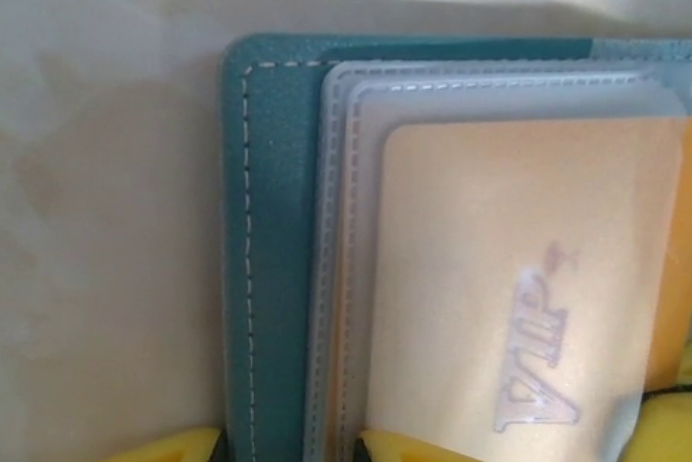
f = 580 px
<question>From the viewpoint of someone standing in front of the camera but facing away from the lens, on which side, left or right, does the orange card located at <521, 313> sit relative to the teal wallet located at <272, 256>?</question>
<answer>Right.</answer>
<question>A robot computes the horizontal offset from the teal wallet located at <272, 256> to the orange card located at <521, 313> in image pixels, with x increasing rightward. Is that offset negative or positive?</question>
<answer>Positive.</answer>
